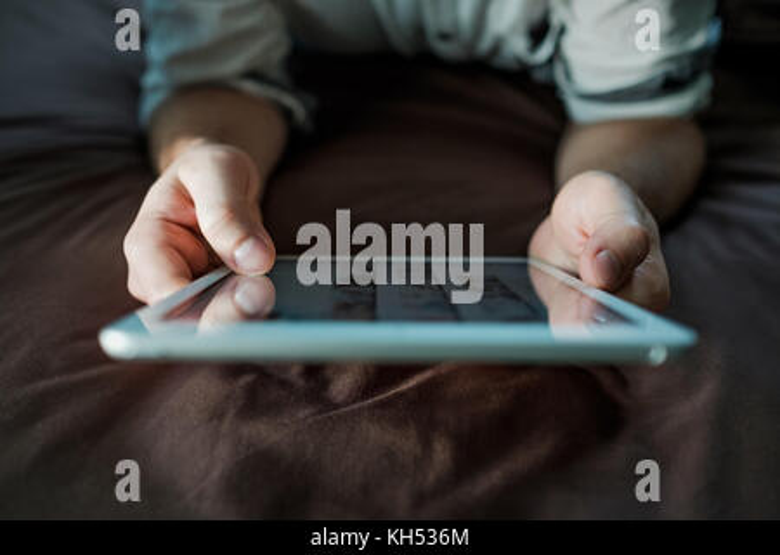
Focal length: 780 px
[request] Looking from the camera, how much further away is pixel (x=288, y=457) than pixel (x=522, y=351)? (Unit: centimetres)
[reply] 6 cm
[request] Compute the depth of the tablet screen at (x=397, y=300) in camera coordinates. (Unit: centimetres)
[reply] 35 cm
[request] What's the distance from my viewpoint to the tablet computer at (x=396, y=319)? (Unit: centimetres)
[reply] 31 cm
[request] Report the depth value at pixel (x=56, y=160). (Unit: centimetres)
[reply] 53 cm
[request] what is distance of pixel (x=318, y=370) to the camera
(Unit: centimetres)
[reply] 38 cm
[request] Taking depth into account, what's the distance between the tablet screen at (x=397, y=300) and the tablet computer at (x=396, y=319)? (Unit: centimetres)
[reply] 4 cm
